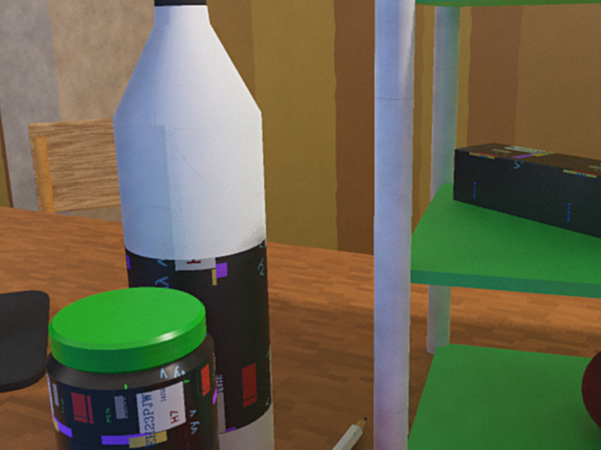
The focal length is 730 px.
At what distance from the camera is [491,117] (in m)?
2.563

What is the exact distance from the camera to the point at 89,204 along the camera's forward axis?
69.49 inches

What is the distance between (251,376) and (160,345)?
13.5cm

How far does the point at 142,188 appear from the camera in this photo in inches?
16.26

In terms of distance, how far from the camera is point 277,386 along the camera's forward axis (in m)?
0.590

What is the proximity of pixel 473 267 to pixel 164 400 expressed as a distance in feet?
0.581

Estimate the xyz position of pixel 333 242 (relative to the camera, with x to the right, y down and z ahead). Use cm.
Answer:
(13.4, 7.0, 292.7)

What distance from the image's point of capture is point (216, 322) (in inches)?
16.98

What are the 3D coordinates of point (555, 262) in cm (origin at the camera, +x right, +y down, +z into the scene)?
(14.0, 2.1, 39.7)

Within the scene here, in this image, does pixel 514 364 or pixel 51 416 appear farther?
pixel 514 364

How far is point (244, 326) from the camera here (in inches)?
17.42

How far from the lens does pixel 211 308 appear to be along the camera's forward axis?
1.404 feet

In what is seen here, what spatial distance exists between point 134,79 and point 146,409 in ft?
0.620

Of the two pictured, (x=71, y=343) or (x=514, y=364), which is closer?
(x=71, y=343)

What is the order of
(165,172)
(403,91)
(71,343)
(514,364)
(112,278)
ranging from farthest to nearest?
(112,278) > (514,364) > (165,172) > (403,91) > (71,343)

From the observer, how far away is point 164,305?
0.367 metres

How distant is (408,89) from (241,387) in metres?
0.211
